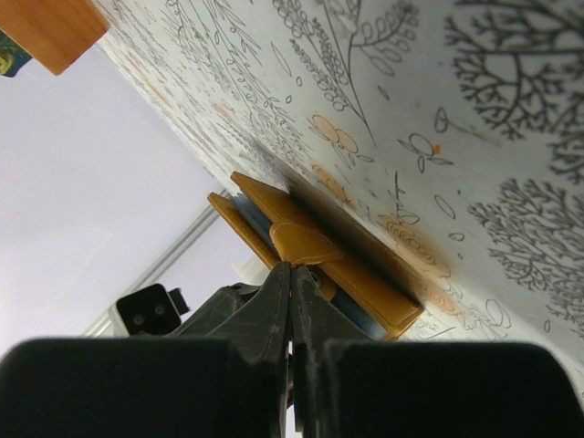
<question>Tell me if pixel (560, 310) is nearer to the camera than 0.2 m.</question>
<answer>yep</answer>
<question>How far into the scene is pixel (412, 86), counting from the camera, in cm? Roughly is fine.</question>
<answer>about 6 cm</answer>
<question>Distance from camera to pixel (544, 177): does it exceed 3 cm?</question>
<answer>yep</answer>
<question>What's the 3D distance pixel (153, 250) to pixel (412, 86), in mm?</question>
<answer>about 969 mm</answer>
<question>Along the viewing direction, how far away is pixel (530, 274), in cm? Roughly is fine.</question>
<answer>about 8 cm</answer>
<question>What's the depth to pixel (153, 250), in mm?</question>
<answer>about 959 mm</answer>
